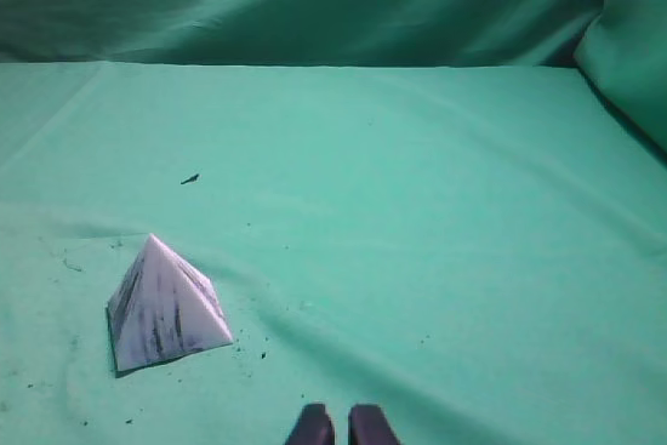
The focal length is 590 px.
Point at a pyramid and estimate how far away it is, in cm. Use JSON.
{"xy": [164, 312], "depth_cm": 31.1}
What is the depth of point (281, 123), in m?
0.56
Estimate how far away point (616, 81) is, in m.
0.56
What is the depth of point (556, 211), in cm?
43.9
